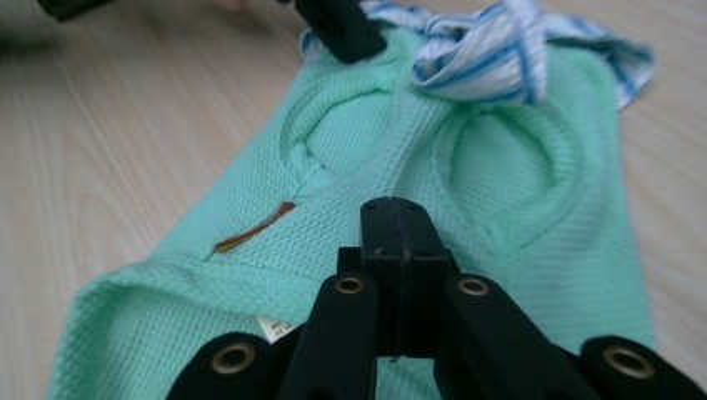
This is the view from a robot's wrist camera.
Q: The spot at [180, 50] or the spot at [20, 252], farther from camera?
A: The spot at [180, 50]
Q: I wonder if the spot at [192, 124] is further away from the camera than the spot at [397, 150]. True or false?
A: True
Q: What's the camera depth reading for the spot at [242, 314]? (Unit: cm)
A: About 9.6 centimetres
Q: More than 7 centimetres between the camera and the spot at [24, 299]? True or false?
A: True
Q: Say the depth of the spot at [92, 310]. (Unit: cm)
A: About 9.6 centimetres
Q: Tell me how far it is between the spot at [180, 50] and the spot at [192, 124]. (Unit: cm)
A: About 6.1 centimetres
